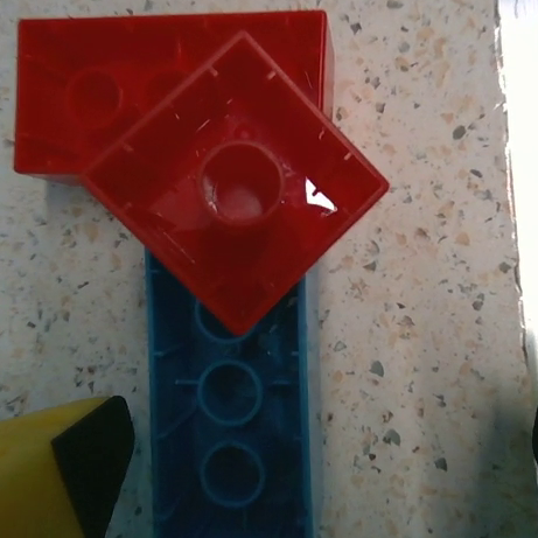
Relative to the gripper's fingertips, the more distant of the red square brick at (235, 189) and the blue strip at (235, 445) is the red square brick.
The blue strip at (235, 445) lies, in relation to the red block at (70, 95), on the right side of it in the image.
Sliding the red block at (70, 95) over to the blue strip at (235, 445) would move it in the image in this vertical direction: down.
